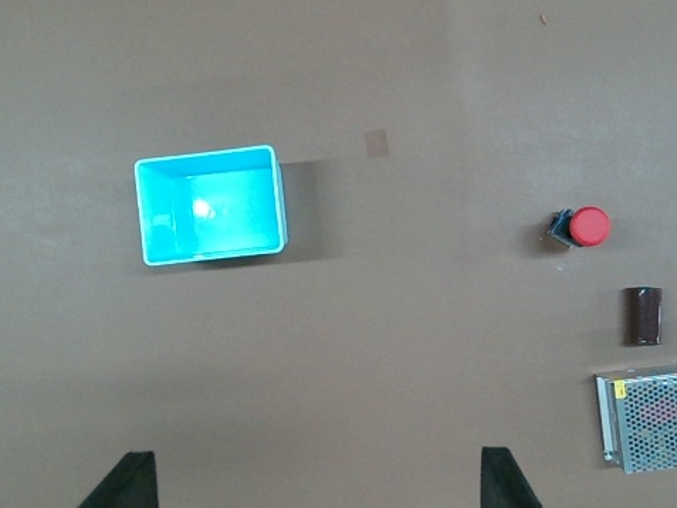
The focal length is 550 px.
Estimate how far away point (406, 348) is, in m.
0.614
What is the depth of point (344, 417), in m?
0.618
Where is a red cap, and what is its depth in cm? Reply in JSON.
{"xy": [589, 223], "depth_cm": 52.9}
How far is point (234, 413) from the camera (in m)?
0.623
